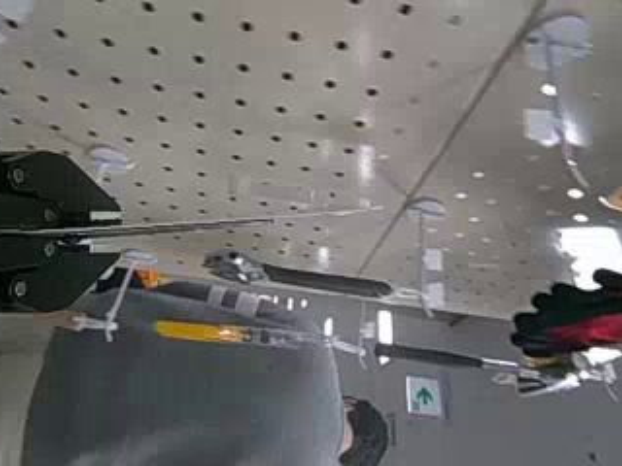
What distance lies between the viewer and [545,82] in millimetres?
274

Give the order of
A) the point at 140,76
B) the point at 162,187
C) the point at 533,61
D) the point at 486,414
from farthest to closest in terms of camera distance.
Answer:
the point at 486,414
the point at 162,187
the point at 140,76
the point at 533,61

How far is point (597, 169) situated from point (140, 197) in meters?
0.393

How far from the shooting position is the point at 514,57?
0.851 feet

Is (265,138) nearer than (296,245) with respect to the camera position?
Yes

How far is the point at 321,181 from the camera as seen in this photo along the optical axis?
367 millimetres

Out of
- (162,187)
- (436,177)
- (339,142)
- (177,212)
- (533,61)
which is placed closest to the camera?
(533,61)

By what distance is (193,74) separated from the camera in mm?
280

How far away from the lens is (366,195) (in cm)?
38.2

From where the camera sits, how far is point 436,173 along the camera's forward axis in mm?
352

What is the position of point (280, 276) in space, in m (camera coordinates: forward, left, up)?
(0.333, 0.024, -0.035)

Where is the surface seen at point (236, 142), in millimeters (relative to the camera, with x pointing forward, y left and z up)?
(331, 59, 71)

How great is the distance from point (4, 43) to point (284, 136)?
0.639ft

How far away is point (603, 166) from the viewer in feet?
1.095

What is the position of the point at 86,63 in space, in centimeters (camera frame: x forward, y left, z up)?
(27.4, 15.0, 11.4)

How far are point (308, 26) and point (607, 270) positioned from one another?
298 millimetres

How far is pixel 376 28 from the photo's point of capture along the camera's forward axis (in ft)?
0.813

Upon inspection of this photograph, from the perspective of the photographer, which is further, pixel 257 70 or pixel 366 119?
pixel 366 119

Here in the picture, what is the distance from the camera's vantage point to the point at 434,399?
263.5 cm

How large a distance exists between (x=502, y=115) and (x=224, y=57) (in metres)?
0.192

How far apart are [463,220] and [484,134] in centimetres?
11.2

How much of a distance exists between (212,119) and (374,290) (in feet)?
0.600

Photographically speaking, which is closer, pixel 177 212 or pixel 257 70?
pixel 257 70
